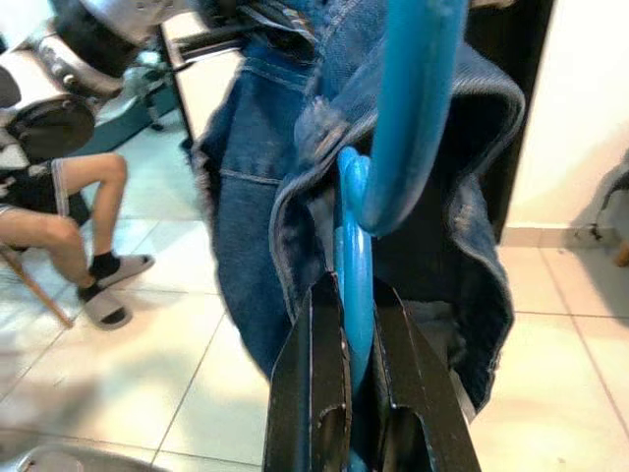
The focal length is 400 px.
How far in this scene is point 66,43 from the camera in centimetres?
28.0

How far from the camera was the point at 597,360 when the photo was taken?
98.2 cm

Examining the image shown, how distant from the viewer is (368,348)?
75 millimetres

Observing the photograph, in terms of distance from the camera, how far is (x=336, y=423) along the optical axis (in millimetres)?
63

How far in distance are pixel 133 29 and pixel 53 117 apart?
89mm

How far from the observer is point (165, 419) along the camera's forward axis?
3.209 feet

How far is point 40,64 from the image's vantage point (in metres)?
0.28

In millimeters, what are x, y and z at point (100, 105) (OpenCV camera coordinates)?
(-170, -99, 316)

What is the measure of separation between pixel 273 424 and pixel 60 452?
37.1 cm

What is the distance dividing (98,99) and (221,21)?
0.478 feet

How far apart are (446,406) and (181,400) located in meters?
1.09

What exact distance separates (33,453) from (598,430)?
3.479 ft

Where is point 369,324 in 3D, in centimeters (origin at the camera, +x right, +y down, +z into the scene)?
(1.1, 1.8, 7.6)

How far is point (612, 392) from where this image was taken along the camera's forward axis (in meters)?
0.93

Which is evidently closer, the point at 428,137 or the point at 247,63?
the point at 428,137

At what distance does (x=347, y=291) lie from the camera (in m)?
0.08

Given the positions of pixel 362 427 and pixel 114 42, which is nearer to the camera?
pixel 362 427

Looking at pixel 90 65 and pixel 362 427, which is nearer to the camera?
pixel 362 427

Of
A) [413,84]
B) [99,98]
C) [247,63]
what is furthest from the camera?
[99,98]

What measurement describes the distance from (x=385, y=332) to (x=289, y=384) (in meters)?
0.02

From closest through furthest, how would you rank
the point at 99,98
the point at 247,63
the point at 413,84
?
the point at 413,84 < the point at 247,63 < the point at 99,98

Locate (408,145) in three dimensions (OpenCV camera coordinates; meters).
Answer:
(0.015, -0.013, 0.062)

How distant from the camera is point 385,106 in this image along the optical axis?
6.2 cm
